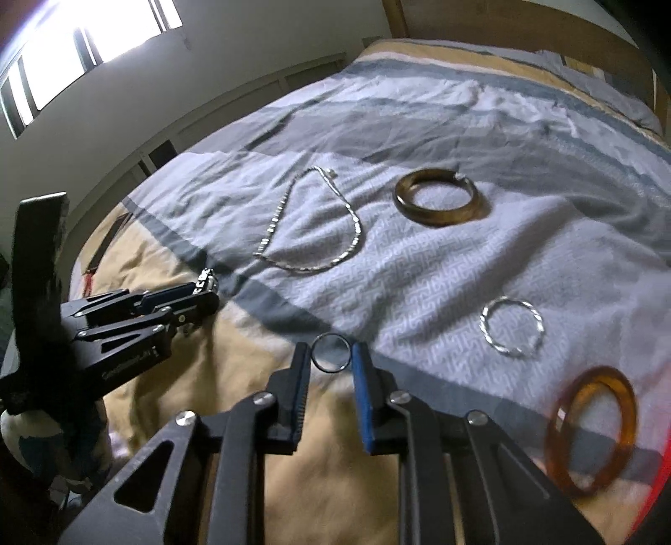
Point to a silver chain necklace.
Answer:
[310, 263]

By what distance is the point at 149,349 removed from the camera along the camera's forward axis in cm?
10.6

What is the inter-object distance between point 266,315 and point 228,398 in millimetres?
60

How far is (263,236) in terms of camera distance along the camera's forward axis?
21.6cm

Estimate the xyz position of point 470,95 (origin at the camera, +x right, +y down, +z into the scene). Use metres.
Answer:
(0.289, -0.390, 0.373)

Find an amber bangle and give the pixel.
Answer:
[591, 432]

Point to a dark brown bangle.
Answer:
(438, 196)

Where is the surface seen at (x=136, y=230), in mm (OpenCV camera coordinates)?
(-325, -86, 332)

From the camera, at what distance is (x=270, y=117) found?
1.687 feet

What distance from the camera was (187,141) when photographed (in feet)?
3.211

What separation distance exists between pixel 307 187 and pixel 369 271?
0.132 metres

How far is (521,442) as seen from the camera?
79 mm

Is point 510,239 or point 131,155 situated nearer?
point 510,239

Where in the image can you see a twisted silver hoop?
(511, 327)

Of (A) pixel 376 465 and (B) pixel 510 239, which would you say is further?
(B) pixel 510 239

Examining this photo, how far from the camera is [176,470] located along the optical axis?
40mm

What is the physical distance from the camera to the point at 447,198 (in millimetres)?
191

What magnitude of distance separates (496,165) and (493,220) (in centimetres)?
9.6

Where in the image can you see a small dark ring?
(318, 364)

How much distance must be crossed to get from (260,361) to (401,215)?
147mm

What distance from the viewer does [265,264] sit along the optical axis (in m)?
0.195

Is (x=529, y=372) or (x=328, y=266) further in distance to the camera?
(x=328, y=266)
